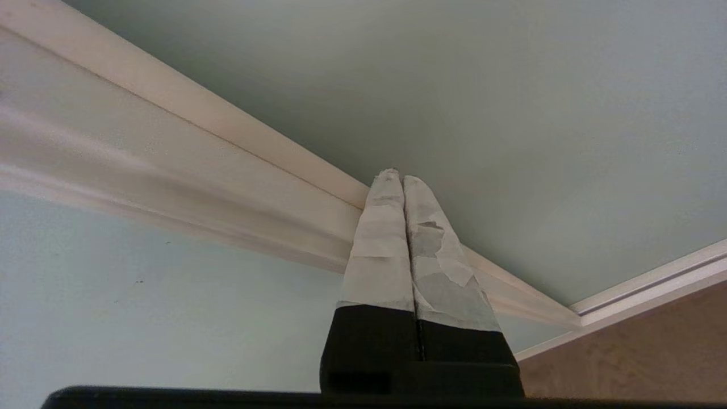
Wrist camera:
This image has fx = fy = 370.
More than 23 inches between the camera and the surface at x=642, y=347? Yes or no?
yes
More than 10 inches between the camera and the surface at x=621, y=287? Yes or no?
yes
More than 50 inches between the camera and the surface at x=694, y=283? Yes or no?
no
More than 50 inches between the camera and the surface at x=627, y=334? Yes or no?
no
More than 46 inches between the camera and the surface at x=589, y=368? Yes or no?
no
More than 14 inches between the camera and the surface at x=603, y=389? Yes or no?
yes
